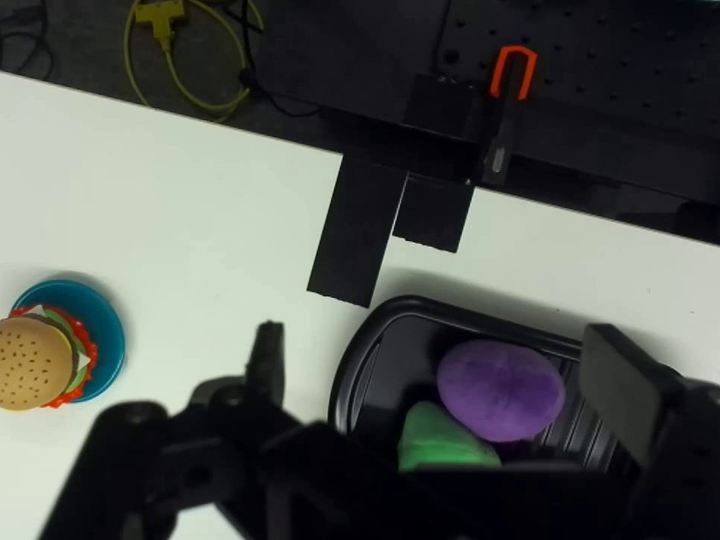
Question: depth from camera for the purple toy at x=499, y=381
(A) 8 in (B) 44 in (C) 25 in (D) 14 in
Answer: D

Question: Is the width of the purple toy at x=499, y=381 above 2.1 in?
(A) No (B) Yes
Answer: B

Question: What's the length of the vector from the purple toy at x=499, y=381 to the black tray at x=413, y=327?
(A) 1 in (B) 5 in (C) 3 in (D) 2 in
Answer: C

